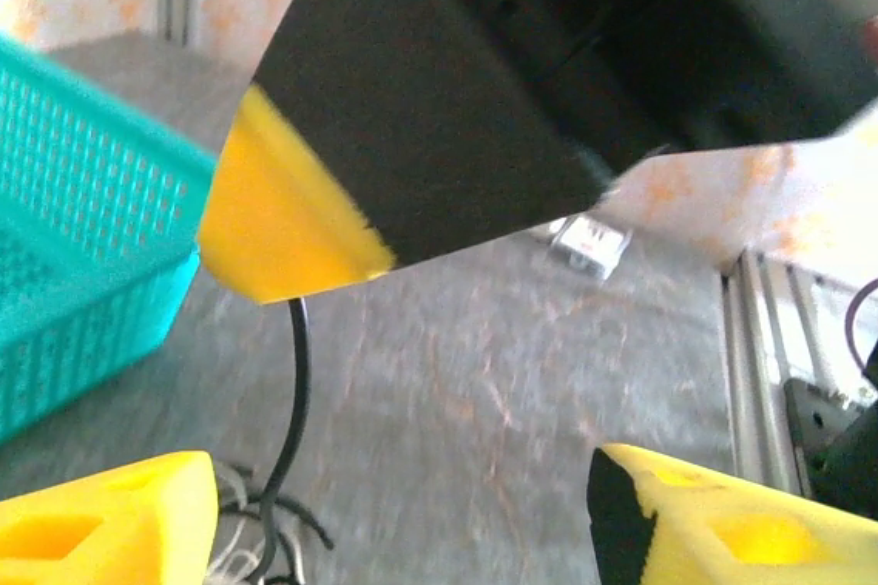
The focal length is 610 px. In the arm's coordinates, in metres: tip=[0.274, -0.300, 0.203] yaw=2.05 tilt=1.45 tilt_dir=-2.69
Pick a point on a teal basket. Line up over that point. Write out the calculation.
Teal basket: at (53, 201)
Spot straight below the gripper: below the image
Offset right in the image ≈ -0.189 m
Offset up in the image ≈ 0.273 m
Image right, in the arm's axes = (cos(yaw), sin(yaw)) = (cos(2.05), sin(2.05)) = (-0.461, 0.887)
Image up, in the arm's axes = (-sin(yaw), cos(yaw)) = (-0.887, -0.461)
Move = offset right × image right + offset up × image up = -0.189 × (-0.461, 0.887) + 0.273 × (-0.887, -0.461) = (-0.155, -0.293) m
New position = tip + move = (0.274, -0.300) + (-0.155, -0.293) = (0.119, -0.593) m
Length of the move = √((-0.155)² + (-0.293)²) = 0.331 m
Lined up before the move (within 0.02 m)? 0.331 ≥ 0.02, so no
